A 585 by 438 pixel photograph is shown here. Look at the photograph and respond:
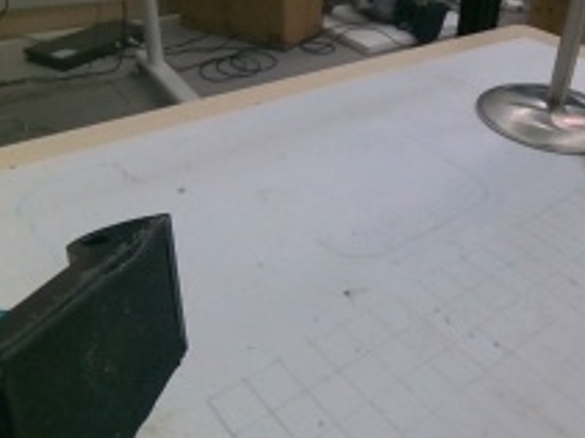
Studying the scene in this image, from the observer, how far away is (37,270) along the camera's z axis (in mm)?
377

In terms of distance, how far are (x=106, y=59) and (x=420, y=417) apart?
2248 mm

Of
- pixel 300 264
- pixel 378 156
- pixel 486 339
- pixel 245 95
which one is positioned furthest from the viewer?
pixel 245 95

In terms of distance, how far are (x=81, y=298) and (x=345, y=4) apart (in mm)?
2806

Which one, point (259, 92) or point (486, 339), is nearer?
point (486, 339)

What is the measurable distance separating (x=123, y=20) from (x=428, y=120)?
83.93 inches

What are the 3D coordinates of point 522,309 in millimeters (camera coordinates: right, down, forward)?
(134, 53, 336)

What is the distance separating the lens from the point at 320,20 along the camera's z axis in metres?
2.522

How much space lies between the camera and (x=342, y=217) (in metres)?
0.414

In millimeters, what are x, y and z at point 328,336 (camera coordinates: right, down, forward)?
(20, 63, 325)

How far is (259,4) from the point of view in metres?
2.360

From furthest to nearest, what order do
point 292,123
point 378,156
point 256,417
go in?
point 292,123 > point 378,156 > point 256,417

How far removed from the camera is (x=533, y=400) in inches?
11.17

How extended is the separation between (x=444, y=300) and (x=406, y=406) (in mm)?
80

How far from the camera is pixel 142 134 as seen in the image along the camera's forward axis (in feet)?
1.680

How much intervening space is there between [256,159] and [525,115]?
0.842ft

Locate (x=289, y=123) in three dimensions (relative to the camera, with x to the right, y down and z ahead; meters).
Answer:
(-0.001, -0.083, 0.532)

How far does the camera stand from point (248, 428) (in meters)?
0.282

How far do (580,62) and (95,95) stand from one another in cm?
171.7

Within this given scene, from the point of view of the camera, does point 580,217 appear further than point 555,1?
No

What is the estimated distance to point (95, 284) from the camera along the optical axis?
7.3 centimetres

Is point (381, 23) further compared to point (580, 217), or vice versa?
point (381, 23)

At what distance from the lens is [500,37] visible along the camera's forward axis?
733 millimetres
